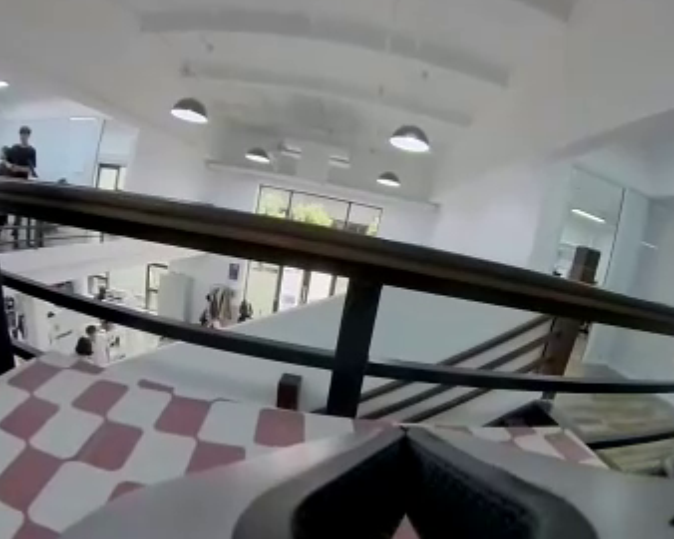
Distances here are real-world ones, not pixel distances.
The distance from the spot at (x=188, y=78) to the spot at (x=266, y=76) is 5.2 feet.
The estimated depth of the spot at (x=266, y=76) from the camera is 16.0 feet.
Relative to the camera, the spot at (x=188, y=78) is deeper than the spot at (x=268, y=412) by 15.3 feet.
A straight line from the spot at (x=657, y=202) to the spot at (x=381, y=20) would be 13.9 feet long.
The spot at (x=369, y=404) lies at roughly 6.0 feet from the camera.
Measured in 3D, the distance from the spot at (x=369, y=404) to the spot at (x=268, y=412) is 5.1 feet.
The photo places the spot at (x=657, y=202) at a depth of 8.1 feet.
